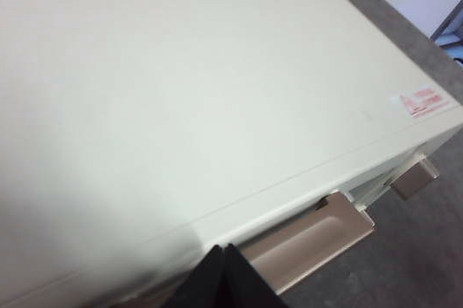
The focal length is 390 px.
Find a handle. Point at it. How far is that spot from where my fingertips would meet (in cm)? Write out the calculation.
Where the fingertips would meet: at (227, 254), depth ~ 12.3 cm
Handle: at (314, 242), depth ~ 18.6 cm
Ahead = object depth - fingertip depth = 18.6 - 12.3 = 6.3 cm
Right of the fingertips ~ 4.1 cm
Down from the fingertips ~ 0.9 cm
Total distance = sqrt(ahead**2 + right**2 + down**2) = sqrt(6.3**2 + 4.1**2 + 0.9**2) = 7.6 cm
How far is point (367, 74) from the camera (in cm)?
27.4
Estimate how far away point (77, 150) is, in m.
0.165
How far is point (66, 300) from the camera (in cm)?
12.9
